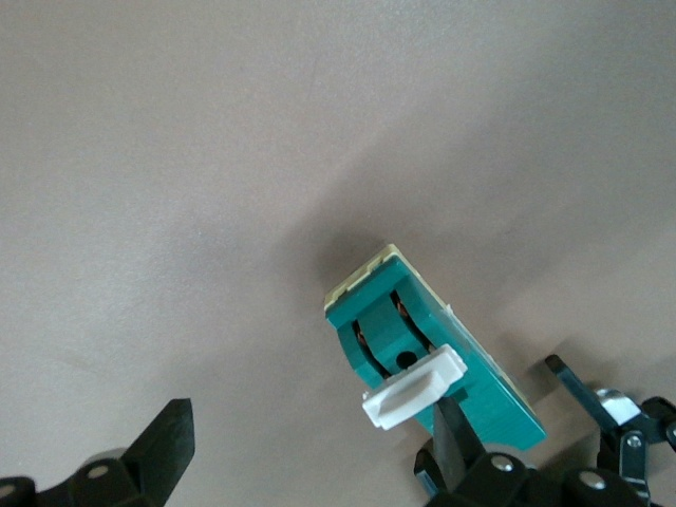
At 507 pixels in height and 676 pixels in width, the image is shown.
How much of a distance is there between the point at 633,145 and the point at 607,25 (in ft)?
0.174

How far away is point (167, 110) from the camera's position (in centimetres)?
18.4

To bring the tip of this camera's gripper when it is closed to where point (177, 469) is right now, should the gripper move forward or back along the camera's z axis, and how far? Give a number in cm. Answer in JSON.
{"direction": "back", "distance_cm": 2.9}

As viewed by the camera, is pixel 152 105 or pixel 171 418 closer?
pixel 171 418

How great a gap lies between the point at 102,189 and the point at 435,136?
16.0 centimetres

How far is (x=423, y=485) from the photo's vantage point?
8.89 inches

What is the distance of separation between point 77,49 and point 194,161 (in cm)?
6.7

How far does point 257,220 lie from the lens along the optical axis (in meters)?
0.199

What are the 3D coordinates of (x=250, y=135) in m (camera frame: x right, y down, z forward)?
(-0.041, -0.055, 0.187)

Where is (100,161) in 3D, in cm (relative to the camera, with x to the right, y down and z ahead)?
(-11.3, -4.5, 19.2)

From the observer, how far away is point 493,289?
0.208 m

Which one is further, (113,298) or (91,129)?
(113,298)

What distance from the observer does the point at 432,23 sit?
172 millimetres

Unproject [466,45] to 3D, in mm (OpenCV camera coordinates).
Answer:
(54, -90, 175)

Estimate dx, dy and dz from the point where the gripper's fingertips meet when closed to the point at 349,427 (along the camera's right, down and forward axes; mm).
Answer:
(16, 39, 71)

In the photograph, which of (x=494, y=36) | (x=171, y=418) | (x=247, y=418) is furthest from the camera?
(x=247, y=418)

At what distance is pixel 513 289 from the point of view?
208 mm

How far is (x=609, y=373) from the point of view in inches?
8.76

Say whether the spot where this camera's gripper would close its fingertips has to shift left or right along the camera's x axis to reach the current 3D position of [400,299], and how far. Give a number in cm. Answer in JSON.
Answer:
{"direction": "right", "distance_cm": 3.6}

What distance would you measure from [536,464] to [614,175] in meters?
0.171

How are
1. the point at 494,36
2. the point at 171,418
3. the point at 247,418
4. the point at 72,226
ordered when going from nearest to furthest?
1. the point at 171,418
2. the point at 494,36
3. the point at 72,226
4. the point at 247,418

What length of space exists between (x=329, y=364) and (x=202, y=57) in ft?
0.532

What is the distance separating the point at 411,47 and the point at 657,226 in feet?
0.482

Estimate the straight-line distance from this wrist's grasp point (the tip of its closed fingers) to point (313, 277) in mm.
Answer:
65

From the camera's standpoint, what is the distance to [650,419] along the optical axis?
20.1cm

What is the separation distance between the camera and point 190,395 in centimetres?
23.0
